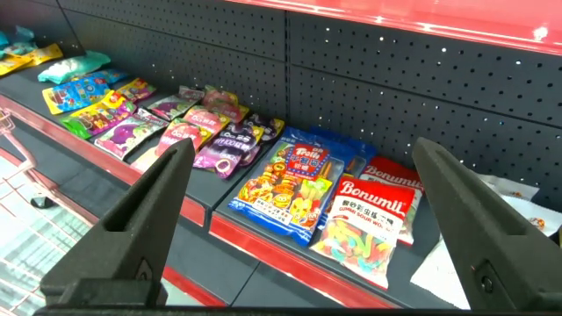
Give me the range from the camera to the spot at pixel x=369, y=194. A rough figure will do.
Around 51 cm

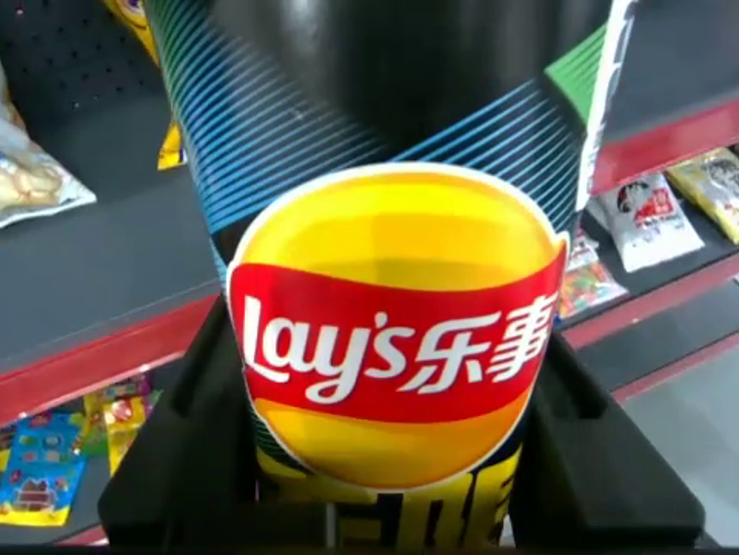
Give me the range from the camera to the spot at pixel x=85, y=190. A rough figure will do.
Around 44 cm

